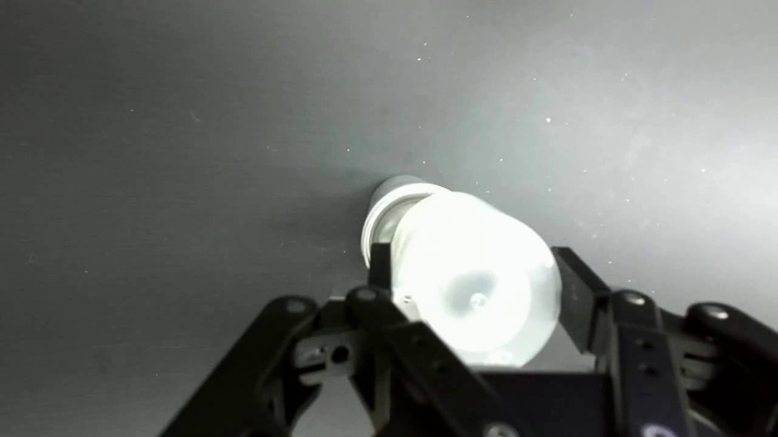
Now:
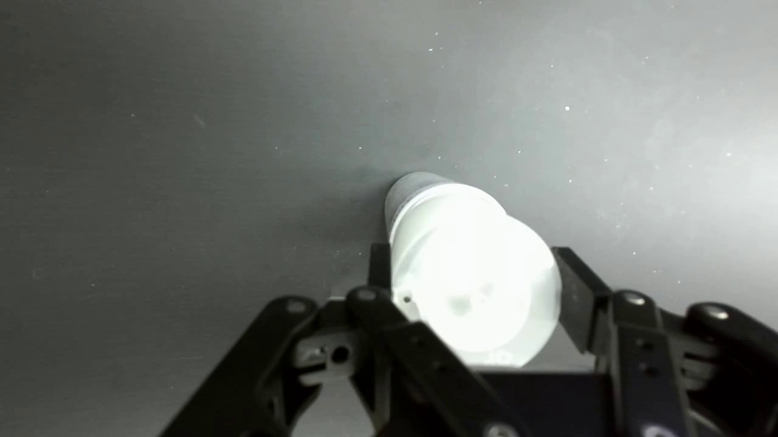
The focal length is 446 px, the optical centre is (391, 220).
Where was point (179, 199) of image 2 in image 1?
[173, 192]
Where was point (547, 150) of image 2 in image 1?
[528, 159]
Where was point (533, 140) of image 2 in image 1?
[515, 149]
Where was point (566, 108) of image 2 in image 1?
[548, 119]
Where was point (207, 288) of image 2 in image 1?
[196, 279]
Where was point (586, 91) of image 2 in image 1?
[567, 104]
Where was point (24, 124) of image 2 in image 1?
[27, 114]
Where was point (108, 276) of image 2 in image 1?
[101, 264]
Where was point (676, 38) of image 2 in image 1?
[655, 57]
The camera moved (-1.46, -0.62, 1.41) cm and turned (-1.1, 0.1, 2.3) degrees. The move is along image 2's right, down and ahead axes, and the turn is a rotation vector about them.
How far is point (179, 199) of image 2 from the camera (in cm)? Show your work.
In image 1: (173, 192)
Lens distortion: small
With the camera's turn undone = (173, 192) rotated by (1.1, -0.1, -2.3) degrees = (171, 192)
Shift in x = 171 - 179 = -8 px, too small to triangulate
Depth by eye ≈ 36.9 cm
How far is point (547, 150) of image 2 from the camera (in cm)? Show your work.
In image 1: (528, 159)
Lens distortion: small
With the camera's turn undone = (528, 159) rotated by (1.1, -0.1, -2.3) degrees = (525, 145)
Shift in x = 525 - 547 = -22 px
Pixels from centre = 525 - 391 = 134 px
Depth = (focal length · move right - pixels from centre · move ahead) / shift = (446 · (-1.46) - 134 · 1.41) / (-22) = (-651.16 - 188.94) / (-22) = -840.1 / (-22) = 38.2 cm
